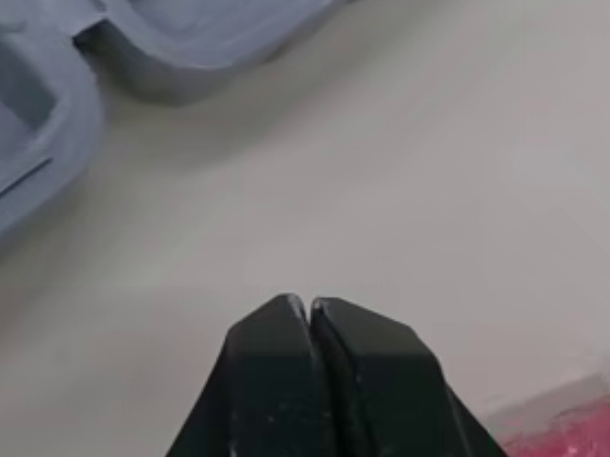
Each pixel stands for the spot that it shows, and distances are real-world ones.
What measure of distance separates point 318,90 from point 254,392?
0.355ft

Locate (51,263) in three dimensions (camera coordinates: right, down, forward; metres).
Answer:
(-0.043, 0.006, 0.140)

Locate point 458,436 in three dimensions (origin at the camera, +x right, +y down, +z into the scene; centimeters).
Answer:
(1.2, 1.6, 6.7)

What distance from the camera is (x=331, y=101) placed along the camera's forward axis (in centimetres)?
17.0

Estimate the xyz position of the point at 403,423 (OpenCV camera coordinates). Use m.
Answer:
(0.007, 0.015, 0.066)

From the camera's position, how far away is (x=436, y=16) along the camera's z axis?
0.605ft

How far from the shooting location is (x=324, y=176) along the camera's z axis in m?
0.165

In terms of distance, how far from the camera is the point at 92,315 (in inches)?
5.44

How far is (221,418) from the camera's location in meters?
0.069

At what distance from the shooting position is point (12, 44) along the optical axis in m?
0.133

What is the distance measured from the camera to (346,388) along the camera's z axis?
2.79 inches

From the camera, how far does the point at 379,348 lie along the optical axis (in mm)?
76

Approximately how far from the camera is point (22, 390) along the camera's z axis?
5.14 inches

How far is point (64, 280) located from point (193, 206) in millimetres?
27
